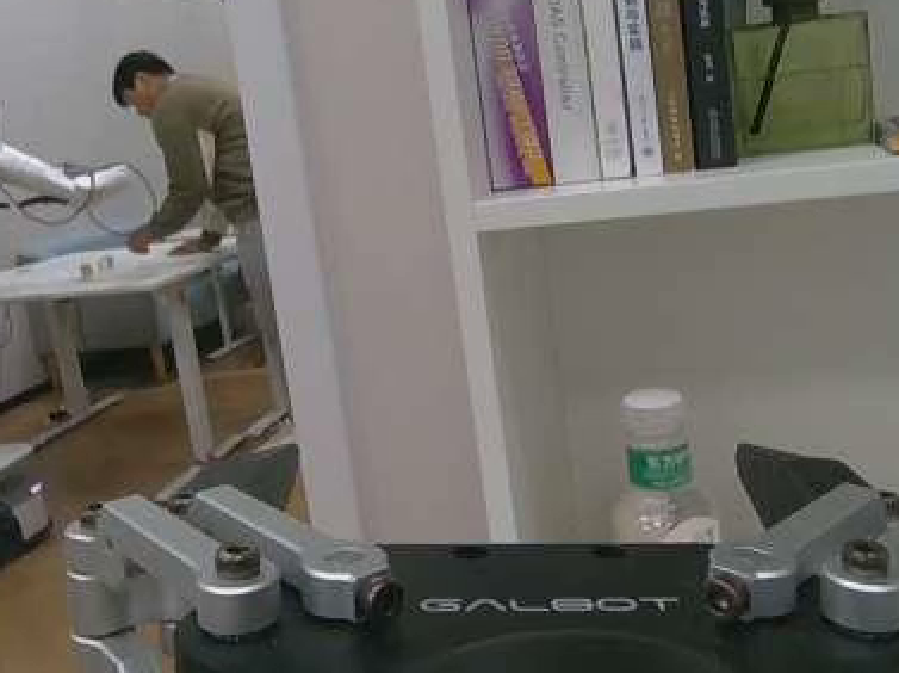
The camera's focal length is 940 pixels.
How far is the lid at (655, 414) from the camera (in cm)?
59.5
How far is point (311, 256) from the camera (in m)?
0.876
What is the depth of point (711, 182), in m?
0.549
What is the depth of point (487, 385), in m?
0.600
